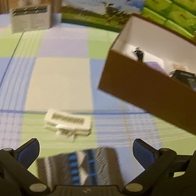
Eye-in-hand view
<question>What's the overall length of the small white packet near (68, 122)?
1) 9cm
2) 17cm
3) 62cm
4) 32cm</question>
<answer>1</answer>
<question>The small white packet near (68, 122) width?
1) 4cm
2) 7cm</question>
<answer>1</answer>
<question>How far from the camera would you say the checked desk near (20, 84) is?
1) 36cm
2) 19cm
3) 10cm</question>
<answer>1</answer>
